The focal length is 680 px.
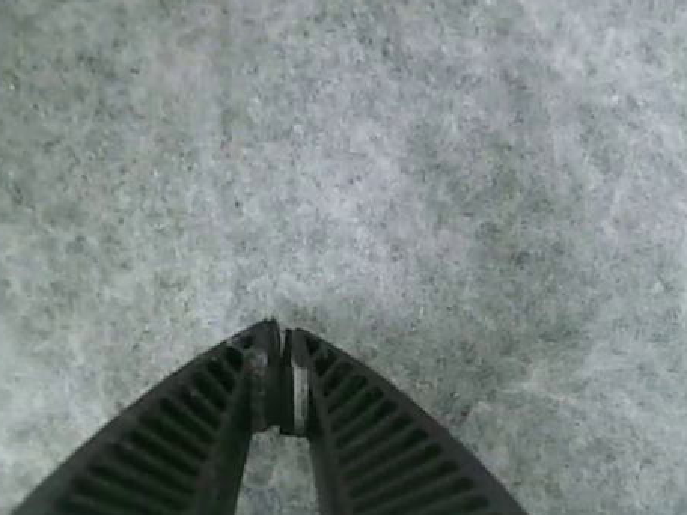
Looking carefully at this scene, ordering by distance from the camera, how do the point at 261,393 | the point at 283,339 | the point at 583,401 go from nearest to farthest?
the point at 261,393 → the point at 283,339 → the point at 583,401

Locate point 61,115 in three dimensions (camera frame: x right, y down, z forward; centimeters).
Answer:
(-5.9, -3.0, 14.0)

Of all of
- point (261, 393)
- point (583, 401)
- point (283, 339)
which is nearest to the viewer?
point (261, 393)

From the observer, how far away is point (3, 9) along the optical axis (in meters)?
0.138

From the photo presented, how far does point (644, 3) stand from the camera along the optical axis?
19.0 cm

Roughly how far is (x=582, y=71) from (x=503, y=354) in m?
0.079

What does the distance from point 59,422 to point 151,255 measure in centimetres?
3.7

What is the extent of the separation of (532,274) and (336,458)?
0.295 feet

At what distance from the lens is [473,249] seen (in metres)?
0.166

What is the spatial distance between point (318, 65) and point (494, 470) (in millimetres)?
103

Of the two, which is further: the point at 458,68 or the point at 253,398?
the point at 458,68

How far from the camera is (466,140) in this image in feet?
0.554

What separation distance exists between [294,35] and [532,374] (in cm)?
9.9

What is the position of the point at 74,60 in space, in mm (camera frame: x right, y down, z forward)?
(-57, -41, 142)

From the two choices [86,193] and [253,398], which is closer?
[253,398]

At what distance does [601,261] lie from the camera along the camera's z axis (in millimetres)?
176

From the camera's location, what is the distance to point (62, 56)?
0.141 m

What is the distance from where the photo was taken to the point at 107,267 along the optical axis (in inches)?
5.47

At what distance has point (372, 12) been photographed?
0.165 metres

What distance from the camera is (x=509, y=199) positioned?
171 millimetres

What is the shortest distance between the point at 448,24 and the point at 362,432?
111 mm

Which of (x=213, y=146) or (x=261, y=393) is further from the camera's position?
(x=213, y=146)

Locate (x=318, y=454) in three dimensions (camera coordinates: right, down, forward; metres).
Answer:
(-0.004, 0.031, 0.107)
